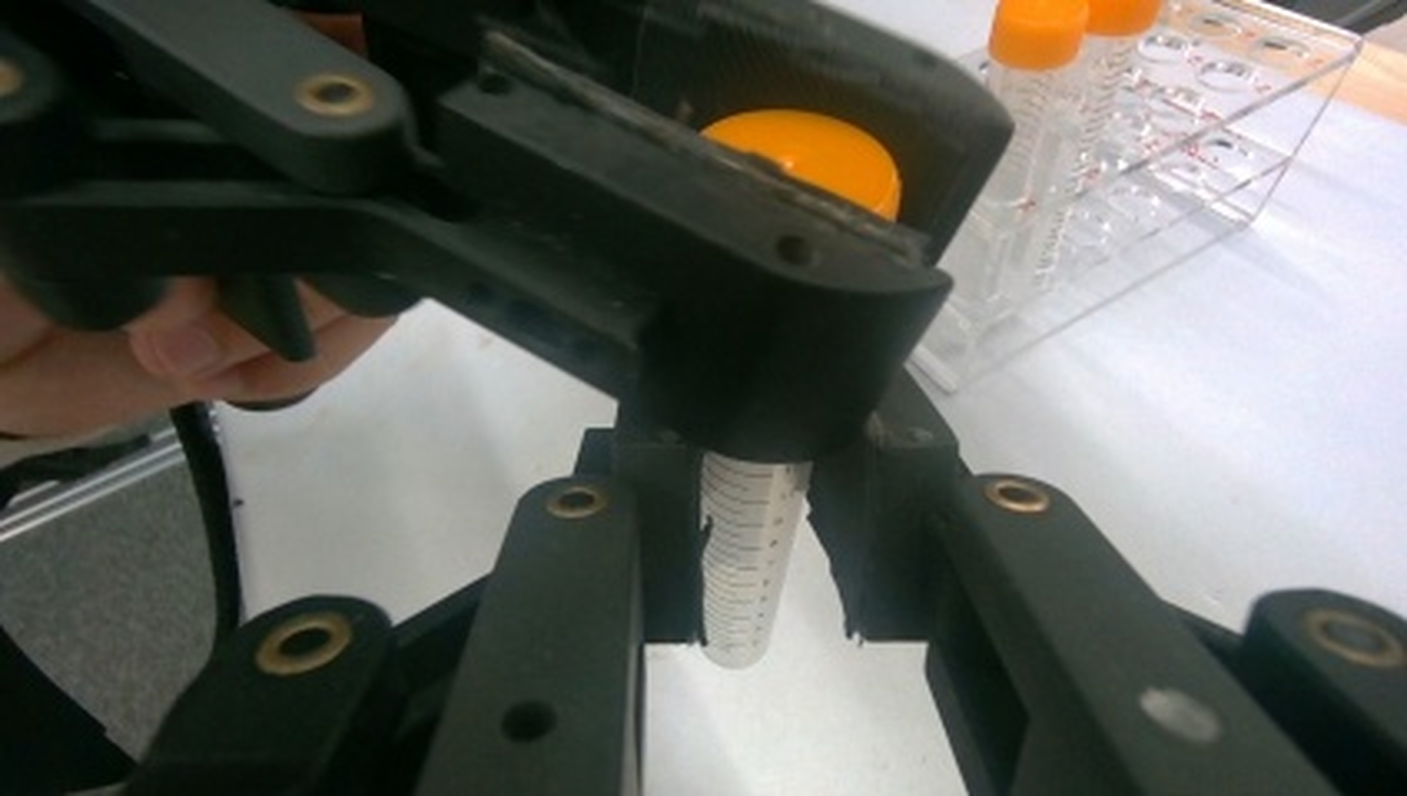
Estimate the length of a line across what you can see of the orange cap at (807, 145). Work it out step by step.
Physical span ≈ 2.1 cm
Opposite edges: (737, 114), (901, 186)
Span in the image = √((901 − 737)² + (186 − 114)²) = 179 px
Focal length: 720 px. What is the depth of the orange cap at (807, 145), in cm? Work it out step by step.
Distance from the camera = focal length × physical span / span in the image = 720 × 2.1 / 179 = 8.4 cm
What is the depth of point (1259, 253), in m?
0.28
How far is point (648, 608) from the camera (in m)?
0.08
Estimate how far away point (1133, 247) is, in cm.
28.2
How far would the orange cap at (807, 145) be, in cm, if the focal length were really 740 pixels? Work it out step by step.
Distance from the camera = focal length × physical span / span in the image = 740 × 2.1 / 179 = 8.7 cm
